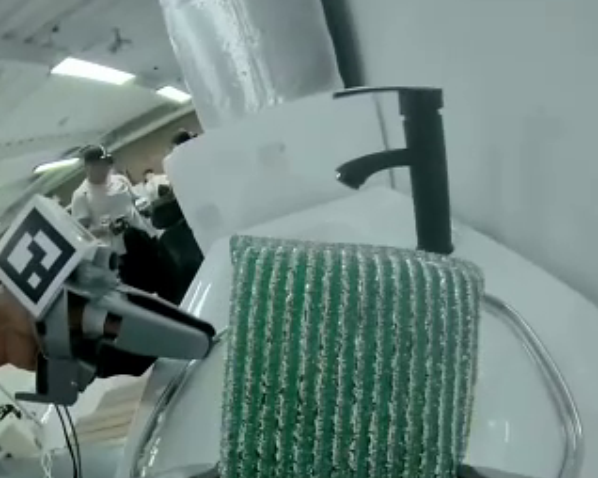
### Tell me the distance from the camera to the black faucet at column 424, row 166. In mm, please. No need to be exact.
around 280 mm

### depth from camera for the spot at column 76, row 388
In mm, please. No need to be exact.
around 190 mm

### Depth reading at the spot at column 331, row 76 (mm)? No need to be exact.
around 693 mm

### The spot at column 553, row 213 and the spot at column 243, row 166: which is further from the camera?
the spot at column 243, row 166

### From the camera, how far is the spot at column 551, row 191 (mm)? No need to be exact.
around 217 mm

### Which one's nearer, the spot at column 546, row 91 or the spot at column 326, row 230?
the spot at column 546, row 91

